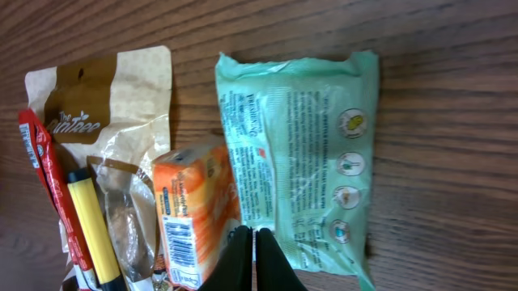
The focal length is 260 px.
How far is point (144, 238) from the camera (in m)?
0.189
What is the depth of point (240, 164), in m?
0.134
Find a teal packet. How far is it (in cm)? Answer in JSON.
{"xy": [297, 103], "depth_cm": 11.4}
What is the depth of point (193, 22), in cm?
15.1
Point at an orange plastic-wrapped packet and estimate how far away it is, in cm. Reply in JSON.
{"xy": [197, 198], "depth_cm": 12.1}
